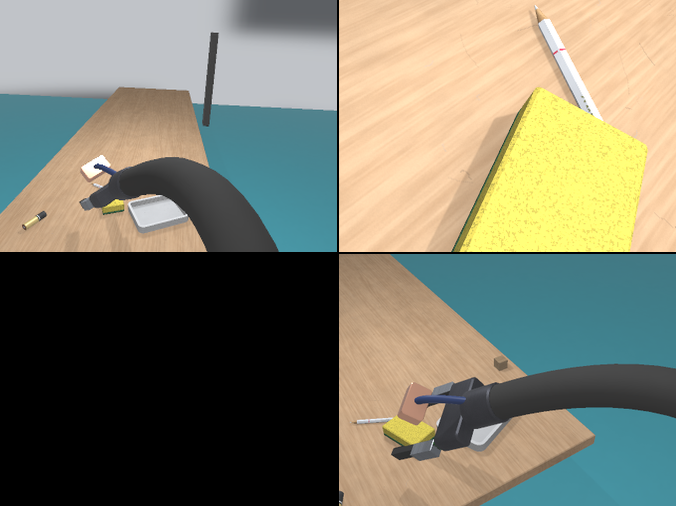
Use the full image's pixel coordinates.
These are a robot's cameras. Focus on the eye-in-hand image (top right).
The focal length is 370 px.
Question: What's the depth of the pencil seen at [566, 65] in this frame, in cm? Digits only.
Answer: 23.3

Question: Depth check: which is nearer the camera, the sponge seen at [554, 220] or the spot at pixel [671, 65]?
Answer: sponge seen at [554, 220]

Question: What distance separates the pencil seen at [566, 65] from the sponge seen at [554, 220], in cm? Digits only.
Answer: 10.7

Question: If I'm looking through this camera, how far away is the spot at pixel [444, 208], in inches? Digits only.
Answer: 6.8

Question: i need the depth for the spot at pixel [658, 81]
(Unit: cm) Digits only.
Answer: 26.6

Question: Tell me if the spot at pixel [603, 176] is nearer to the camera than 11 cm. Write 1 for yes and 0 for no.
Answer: 0

